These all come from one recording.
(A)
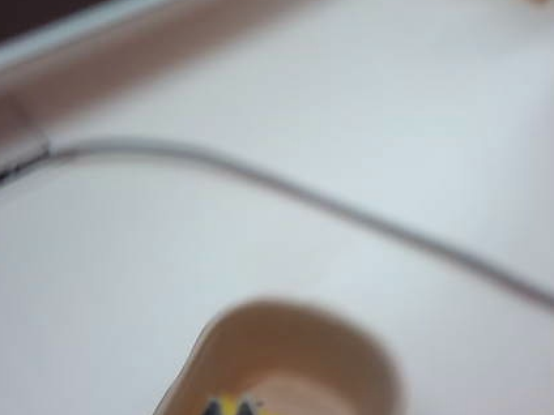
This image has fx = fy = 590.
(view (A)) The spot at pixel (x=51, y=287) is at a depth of 38.8cm.
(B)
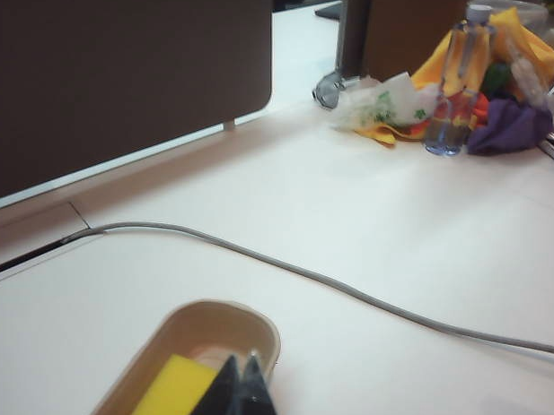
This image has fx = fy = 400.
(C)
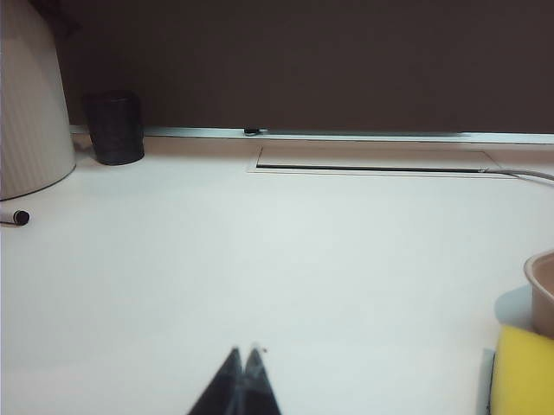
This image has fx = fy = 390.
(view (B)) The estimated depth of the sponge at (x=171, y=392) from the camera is 32.7cm.
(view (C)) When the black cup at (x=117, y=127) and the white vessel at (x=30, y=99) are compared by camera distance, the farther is the black cup.
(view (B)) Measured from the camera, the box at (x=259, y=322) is 37.1cm away.
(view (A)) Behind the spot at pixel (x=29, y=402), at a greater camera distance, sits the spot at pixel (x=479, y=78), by 18.5cm.
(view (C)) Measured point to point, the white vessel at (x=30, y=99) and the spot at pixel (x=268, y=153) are 32.6cm apart.
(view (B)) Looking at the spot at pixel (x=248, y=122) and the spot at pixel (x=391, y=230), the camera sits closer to the spot at pixel (x=391, y=230).
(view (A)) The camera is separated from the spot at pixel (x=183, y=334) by 36.8cm.
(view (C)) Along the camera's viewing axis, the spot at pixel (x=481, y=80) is 61.7cm out.
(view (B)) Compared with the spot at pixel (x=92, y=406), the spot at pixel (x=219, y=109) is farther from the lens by 36.7cm.
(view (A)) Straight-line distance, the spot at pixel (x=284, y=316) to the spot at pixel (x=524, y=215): 20.9cm.
